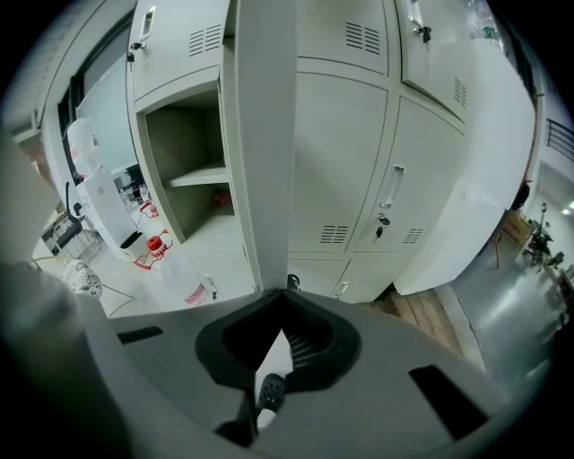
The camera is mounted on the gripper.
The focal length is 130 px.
Q: So how far away from us is the spot at x=325, y=160 in this picture in centimetres? Number only.
A: 25
Q: What's the depth of the spot at x=178, y=153 in this frame in centimetres? Number only.
A: 37
Q: Note to self: check how much farther the spot at x=218, y=226 is from the camera than the spot at x=324, y=135. [centimetres] Number only.
A: 29
